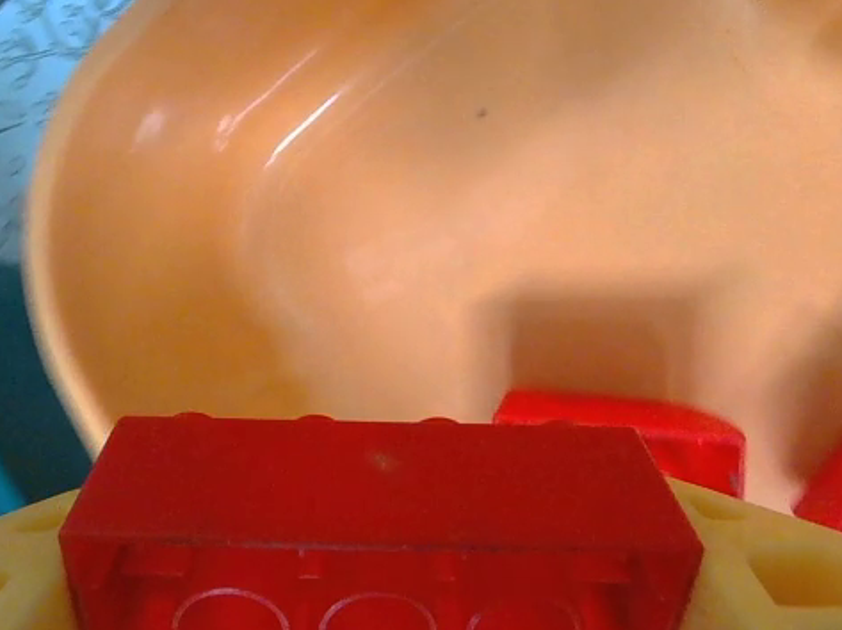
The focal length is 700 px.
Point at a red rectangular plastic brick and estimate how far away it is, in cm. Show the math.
Pixel: (378, 515)
Opposite edges: (61, 549), (702, 549)
Span in the image = 702 − 61 = 641 px
Real span ≈ 5.7 cm
Depth = focal length × real span ÷ span in the image = 700 × 5.7 ÷ 641 = 6.2 cm
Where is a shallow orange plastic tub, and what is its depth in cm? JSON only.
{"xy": [146, 257], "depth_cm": 14.9}
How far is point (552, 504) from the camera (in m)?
0.07
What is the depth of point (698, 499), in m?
0.07
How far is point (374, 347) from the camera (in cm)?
17.6
